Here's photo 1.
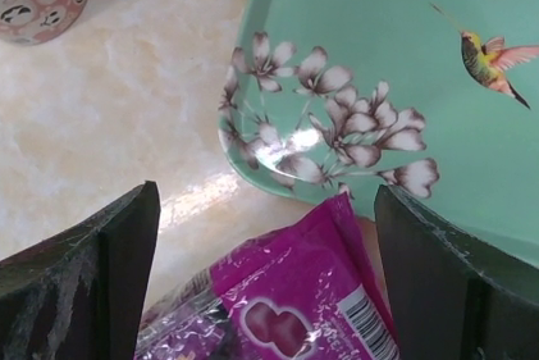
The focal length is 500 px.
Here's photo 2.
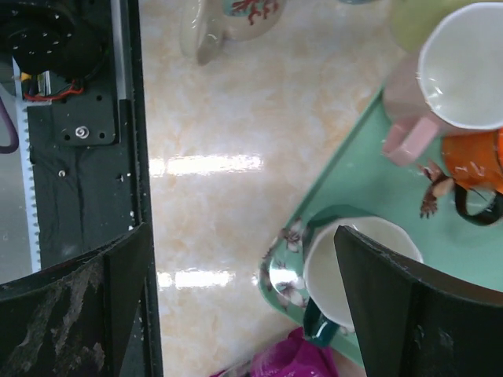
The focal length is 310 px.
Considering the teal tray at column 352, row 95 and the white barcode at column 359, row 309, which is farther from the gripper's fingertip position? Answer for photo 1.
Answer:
teal tray
